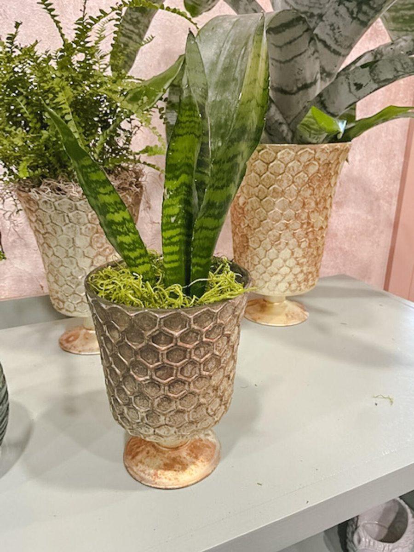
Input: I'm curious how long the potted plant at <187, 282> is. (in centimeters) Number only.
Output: 37.6
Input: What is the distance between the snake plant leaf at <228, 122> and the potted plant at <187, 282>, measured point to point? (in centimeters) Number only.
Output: 13.7
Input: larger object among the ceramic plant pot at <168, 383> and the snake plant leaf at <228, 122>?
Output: snake plant leaf
